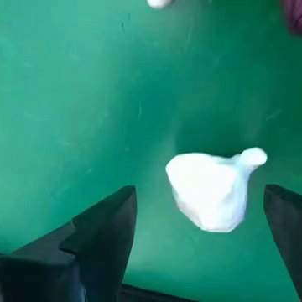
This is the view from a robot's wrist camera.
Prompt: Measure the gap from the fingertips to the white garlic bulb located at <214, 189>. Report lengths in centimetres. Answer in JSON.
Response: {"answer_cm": 1.1}

